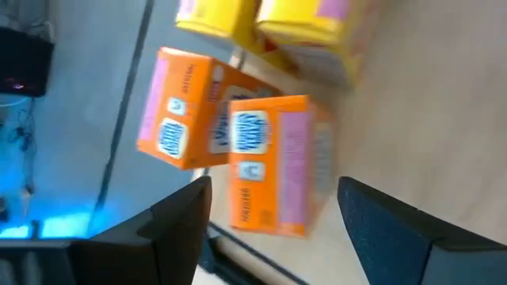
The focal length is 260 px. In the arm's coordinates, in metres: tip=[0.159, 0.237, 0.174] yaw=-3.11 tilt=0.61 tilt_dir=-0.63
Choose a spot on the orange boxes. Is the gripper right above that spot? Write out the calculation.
Orange boxes: at (269, 171)
Spot straight below the gripper: (284, 187)
Error right in the picture ≈ -0.007 m
Error up in the picture ≈ 0.007 m
Picture right, in the arm's axes = (cos(yaw), sin(yaw)) = (cos(-3.11), sin(-3.11)) = (-1.000, -0.032)
Picture up, in the arm's axes = (-sin(yaw), cos(yaw)) = (0.032, -1.000)
Move = error right * picture right + error up * picture up = -0.007 * (-1.000, -0.032) + 0.007 * (0.032, -1.000) = (0.007, -0.007) m
Goal = tip + move = (0.159, 0.237) + (0.007, -0.007) = (0.166, 0.230) m
Distance to move = sqrt(0.007^2 + (-0.007)^2) = 0.010 m
Lined up (within 0.02 m)? 0.010 < 0.02, so yes
